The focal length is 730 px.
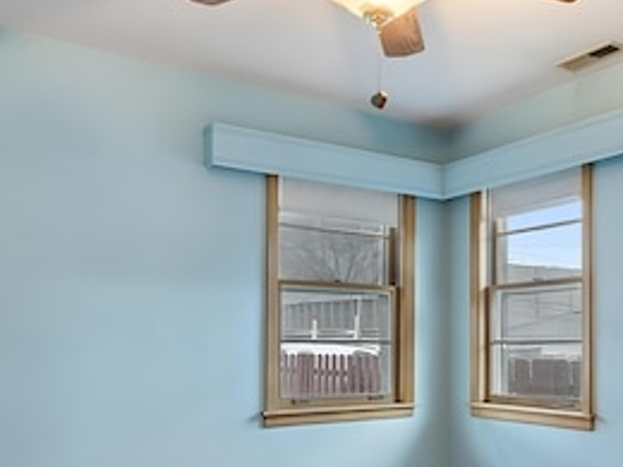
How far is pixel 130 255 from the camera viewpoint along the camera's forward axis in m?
4.01

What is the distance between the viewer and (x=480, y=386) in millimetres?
4513

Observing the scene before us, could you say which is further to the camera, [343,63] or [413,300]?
[413,300]

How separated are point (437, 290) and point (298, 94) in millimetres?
1522

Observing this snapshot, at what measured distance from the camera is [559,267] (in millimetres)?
4063

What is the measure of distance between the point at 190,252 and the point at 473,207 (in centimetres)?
180

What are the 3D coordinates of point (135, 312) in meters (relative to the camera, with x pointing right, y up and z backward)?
(-0.87, -0.43, -3.97)

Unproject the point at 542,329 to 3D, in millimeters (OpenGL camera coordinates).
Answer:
(1380, -565, -4151)

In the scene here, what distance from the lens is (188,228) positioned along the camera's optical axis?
417 centimetres

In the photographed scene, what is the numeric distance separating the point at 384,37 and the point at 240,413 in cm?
227

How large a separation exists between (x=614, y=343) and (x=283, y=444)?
6.47 ft

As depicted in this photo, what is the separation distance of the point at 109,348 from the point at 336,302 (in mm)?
1359

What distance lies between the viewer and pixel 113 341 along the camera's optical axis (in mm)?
3910

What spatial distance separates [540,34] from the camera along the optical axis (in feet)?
11.3

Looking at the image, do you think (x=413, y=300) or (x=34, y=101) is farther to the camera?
(x=413, y=300)

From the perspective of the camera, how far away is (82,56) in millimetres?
4035

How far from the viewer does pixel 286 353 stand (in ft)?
14.4

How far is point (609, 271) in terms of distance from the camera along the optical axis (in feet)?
12.0

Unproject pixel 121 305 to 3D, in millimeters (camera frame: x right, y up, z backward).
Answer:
(-935, -386, -3948)

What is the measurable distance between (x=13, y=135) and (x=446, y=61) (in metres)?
2.11
